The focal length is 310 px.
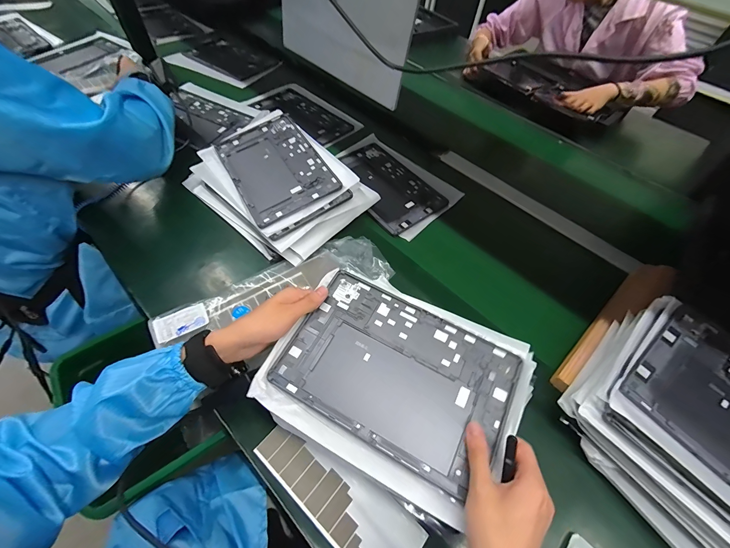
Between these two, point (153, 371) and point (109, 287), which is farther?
point (109, 287)

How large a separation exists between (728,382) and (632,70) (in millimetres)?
1030

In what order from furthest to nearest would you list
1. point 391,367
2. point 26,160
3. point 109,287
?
point 109,287 > point 26,160 > point 391,367

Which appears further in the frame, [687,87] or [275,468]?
[687,87]

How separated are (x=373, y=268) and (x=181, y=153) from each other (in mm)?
498

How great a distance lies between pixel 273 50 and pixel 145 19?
46.0cm

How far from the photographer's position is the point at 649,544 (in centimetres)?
38.2

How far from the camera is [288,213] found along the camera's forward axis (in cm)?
54.9

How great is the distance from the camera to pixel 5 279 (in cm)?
56.5

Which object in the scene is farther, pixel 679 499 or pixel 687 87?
pixel 687 87

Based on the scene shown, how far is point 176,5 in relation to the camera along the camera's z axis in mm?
1207

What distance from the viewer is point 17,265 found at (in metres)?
0.545

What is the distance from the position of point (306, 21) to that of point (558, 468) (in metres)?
1.019

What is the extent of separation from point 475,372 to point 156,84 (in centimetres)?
79.8

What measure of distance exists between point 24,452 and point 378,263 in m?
0.471

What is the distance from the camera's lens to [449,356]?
37.8 centimetres

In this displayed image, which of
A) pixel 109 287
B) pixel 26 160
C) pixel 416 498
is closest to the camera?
pixel 416 498

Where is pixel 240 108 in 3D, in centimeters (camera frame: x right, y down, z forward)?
(-32.3, -43.0, 81.3)

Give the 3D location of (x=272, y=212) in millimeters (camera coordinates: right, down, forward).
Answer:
(-162, -108, 551)

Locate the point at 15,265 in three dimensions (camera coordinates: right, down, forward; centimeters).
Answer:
(-60.6, -1.5, 54.3)

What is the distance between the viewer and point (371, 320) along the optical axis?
0.399 m

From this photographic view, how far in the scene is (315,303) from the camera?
15.50 inches

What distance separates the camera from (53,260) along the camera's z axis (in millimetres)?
581
